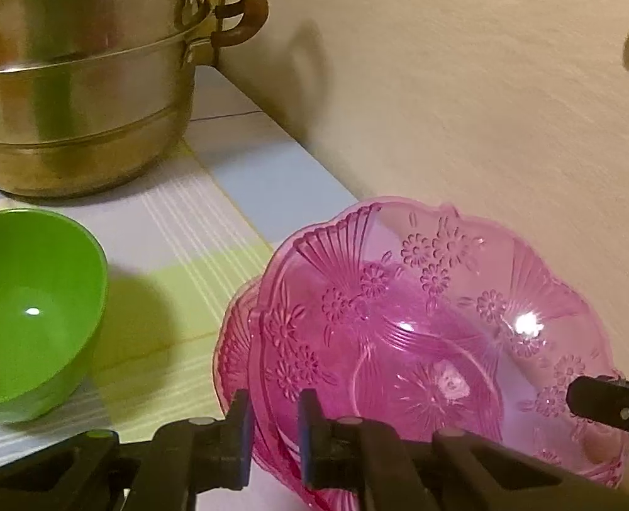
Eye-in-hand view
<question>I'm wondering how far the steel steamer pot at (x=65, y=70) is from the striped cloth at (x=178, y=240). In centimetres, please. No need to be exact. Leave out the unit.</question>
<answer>18</answer>
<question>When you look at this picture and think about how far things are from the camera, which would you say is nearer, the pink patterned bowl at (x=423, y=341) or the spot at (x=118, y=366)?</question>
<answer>pink patterned bowl at (x=423, y=341)</answer>
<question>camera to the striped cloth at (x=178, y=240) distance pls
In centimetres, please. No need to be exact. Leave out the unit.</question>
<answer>40</answer>
